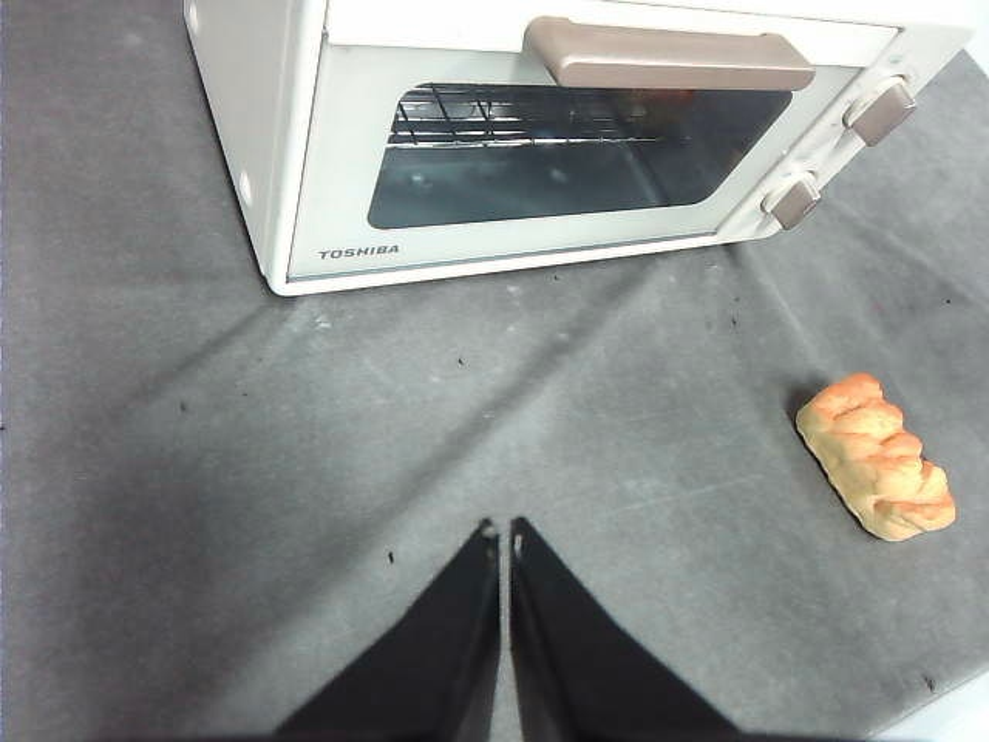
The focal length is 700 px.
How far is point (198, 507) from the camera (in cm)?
31.3
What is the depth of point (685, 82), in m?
0.277
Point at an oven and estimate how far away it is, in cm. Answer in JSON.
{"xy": [308, 156], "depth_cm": 27.3}
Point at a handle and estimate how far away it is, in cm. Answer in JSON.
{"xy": [672, 57], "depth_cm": 26.9}
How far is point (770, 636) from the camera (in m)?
0.384
